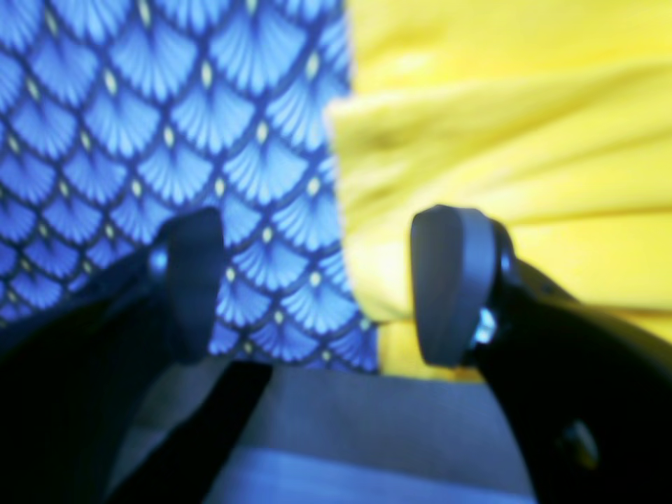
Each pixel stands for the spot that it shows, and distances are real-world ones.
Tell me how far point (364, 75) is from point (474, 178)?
0.048m

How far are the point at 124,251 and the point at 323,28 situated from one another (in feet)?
0.425

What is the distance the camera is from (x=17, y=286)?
0.196 meters

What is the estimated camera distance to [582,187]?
12.4 cm

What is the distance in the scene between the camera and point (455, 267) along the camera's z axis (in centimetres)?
8.0

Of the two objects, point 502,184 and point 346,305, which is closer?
point 502,184

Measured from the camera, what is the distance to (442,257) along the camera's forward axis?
8.6cm

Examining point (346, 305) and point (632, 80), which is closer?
point (632, 80)

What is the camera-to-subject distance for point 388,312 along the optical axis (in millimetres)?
155

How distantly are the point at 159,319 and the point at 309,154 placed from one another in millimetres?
80

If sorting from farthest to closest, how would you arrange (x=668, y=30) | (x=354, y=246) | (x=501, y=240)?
1. (x=354, y=246)
2. (x=668, y=30)
3. (x=501, y=240)

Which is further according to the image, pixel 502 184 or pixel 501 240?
pixel 502 184

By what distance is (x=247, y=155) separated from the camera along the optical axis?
0.142 metres

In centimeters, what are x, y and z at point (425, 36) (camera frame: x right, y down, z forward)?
(2.6, -6.4, 11.4)

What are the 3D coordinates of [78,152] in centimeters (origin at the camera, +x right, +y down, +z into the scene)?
(-10.7, -4.1, 15.4)

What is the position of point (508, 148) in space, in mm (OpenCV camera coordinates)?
(55, -33, 123)

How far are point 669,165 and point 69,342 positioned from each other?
159mm

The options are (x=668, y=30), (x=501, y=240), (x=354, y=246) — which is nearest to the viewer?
(x=501, y=240)

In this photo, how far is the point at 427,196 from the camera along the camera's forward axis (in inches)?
4.94

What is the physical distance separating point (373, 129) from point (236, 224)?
0.067m

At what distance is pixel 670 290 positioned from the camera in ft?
0.417

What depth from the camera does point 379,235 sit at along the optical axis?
0.142 metres

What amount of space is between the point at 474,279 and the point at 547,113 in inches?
2.84
